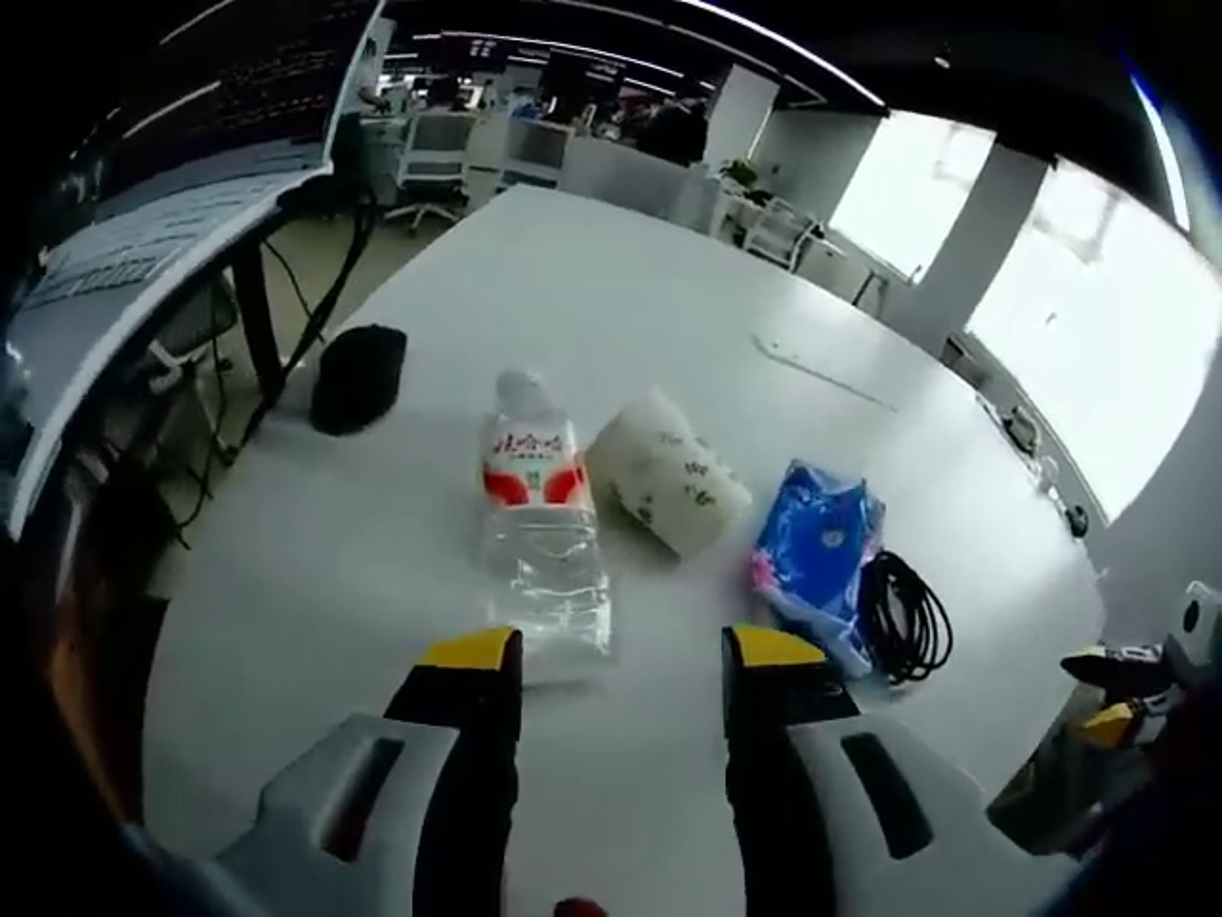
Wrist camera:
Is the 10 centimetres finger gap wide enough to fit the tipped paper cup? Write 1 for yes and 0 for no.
1
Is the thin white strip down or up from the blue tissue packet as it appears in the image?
up
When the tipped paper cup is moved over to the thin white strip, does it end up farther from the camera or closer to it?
farther
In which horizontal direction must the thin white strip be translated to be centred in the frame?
left
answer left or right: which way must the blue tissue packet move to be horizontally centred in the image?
left
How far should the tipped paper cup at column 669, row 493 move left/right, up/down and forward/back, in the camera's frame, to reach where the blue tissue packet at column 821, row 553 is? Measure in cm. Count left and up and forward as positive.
[-10.6, -4.5, 3.7]
